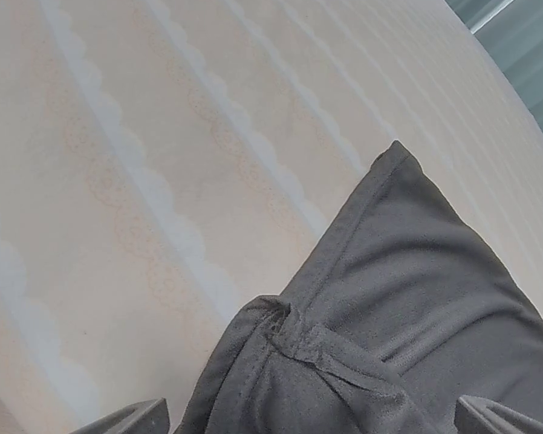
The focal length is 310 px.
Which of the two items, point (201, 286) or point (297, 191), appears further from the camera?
point (297, 191)

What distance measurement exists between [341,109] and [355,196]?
0.095 metres

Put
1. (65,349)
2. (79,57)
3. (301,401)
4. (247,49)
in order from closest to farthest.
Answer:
(65,349), (301,401), (79,57), (247,49)

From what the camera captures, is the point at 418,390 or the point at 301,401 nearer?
the point at 301,401

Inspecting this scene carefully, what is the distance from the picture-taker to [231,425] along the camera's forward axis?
115 mm

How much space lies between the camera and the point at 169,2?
0.760ft

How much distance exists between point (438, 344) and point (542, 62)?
63.64 inches

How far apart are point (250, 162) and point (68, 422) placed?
0.164 metres

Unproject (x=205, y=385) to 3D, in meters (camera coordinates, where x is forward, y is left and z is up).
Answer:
(0.122, 0.029, -0.071)

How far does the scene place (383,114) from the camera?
1.002 ft

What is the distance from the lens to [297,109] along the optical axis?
0.241m

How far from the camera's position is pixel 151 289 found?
0.137m

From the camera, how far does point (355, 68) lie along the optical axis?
1.060ft

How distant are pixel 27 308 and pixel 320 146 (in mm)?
205

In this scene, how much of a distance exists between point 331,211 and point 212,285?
0.320ft

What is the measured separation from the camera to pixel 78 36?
0.177m

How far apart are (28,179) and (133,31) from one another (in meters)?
0.132

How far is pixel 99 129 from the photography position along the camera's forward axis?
0.158 meters

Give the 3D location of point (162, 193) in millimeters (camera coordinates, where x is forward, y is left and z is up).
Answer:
(160, 56, 13)

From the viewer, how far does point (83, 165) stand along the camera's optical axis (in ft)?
0.481

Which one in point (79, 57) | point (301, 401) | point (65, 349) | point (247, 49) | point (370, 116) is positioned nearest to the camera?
point (65, 349)

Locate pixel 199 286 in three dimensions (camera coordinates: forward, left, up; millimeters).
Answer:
(147, 35, -33)

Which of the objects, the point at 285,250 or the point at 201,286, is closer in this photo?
the point at 201,286
